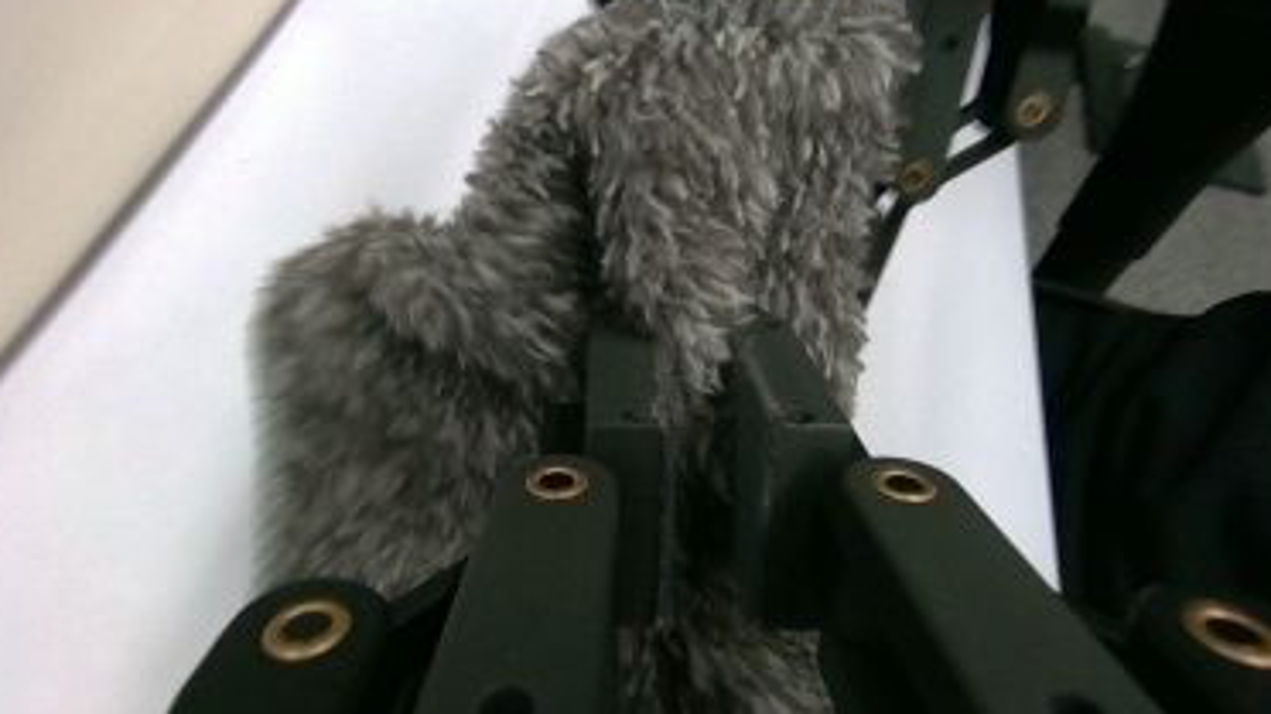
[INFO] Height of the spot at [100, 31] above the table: 5.6 cm
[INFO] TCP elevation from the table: 10.7 cm
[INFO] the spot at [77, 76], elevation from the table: 5.1 cm
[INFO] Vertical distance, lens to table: 20.8 cm
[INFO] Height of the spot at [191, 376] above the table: 0.0 cm
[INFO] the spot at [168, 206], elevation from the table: 0.0 cm
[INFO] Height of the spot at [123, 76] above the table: 4.1 cm
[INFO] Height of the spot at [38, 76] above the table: 6.0 cm
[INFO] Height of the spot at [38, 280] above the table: 1.6 cm
